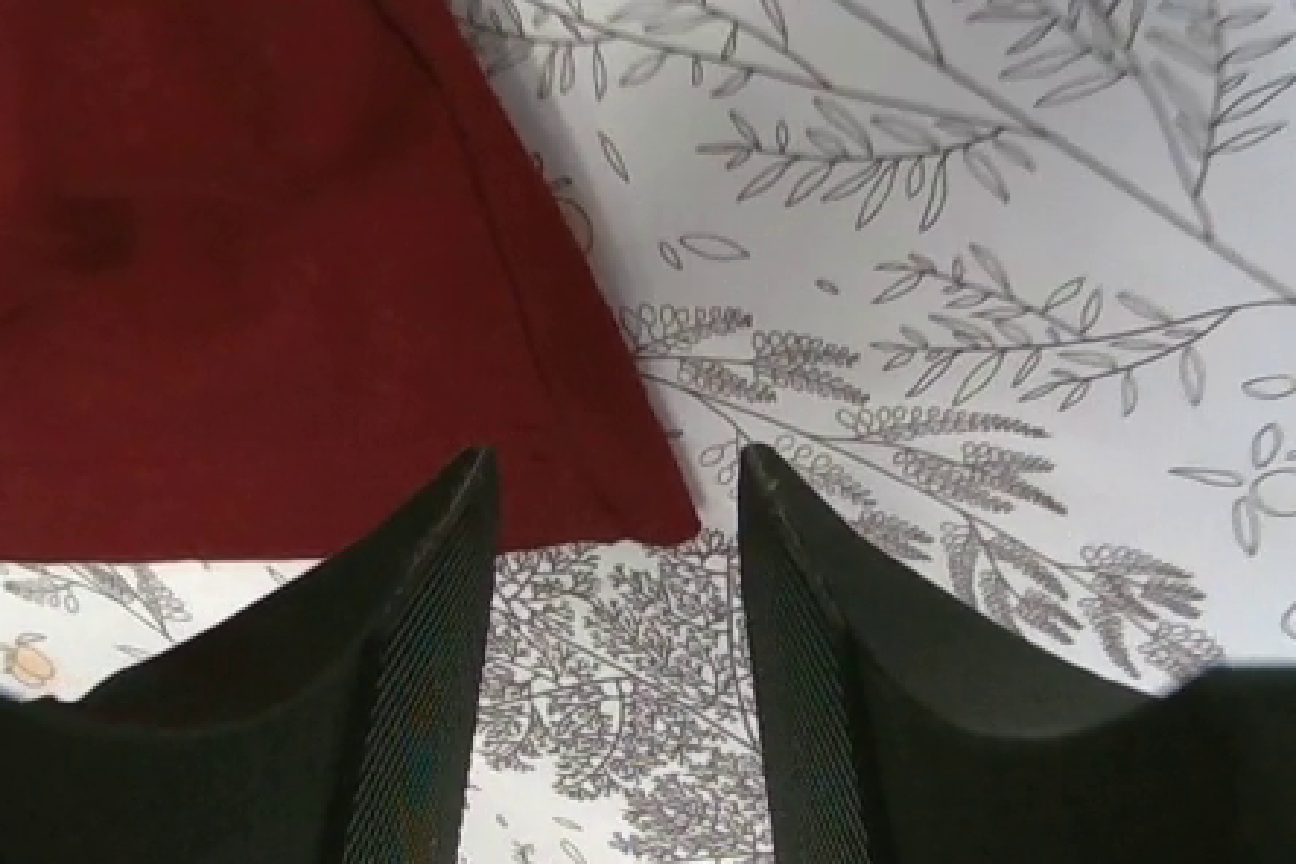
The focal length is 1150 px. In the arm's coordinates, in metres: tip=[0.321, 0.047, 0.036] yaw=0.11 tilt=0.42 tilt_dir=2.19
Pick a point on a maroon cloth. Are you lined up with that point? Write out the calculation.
Maroon cloth: pixel (129, 232)
Going straight down, the gripper lands at: (648, 378)
Gap right in the picture ≈ -0.079 m
Gap up in the picture ≈ 0.018 m
Picture right, in the arm's axes = (cos(yaw), sin(yaw)) = (cos(0.11), sin(0.11)) = (0.994, 0.110)
Picture up, in the arm's axes = (-sin(yaw), cos(yaw)) = (-0.110, 0.994)
Move = gap right × picture right + gap up × picture up = -0.079 × (0.994, 0.110) + 0.018 × (-0.110, 0.994) = (-0.081, 0.009) m
Target = tip + move = (0.321, 0.047) + (-0.081, 0.009) = (0.240, 0.056) m
Length of the move = √((-0.081)² + 0.009²) = 0.081 m
Lined up (within 0.02 m)? 0.081 ≥ 0.02, so no
